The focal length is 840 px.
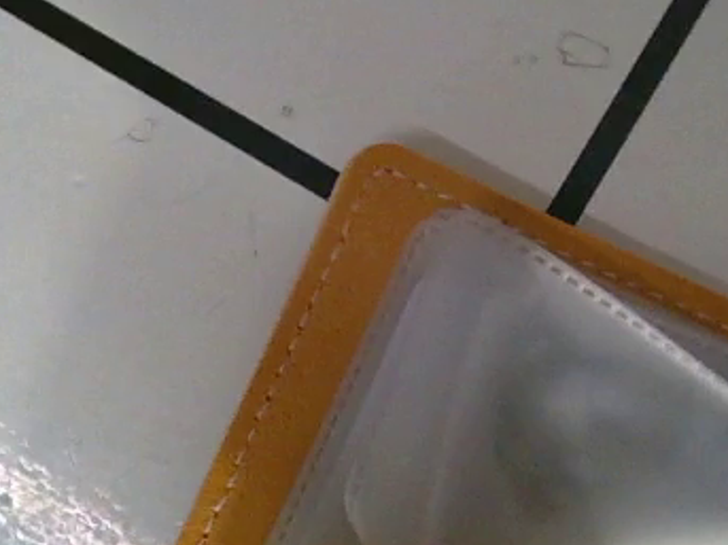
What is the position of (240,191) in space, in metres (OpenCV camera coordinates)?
(-0.016, -0.010, 0.107)

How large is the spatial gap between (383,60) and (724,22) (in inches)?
1.66

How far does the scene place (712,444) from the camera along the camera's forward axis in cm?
9.5

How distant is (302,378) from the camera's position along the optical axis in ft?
0.344

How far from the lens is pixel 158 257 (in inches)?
4.25

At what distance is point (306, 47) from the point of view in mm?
107

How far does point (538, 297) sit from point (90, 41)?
0.217ft

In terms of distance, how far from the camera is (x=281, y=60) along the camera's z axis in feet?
0.353

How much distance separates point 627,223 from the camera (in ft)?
0.335

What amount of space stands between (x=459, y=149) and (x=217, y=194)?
3.1cm

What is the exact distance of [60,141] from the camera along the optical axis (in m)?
0.110

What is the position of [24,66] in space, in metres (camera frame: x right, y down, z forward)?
(-0.044, -0.027, 0.111)

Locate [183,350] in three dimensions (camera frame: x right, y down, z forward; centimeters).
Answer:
(-2.3, 1.0, 10.7)

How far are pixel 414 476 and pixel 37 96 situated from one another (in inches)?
2.72

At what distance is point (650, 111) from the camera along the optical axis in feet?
0.336

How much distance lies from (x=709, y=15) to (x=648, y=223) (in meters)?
0.027

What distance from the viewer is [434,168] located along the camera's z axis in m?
0.104
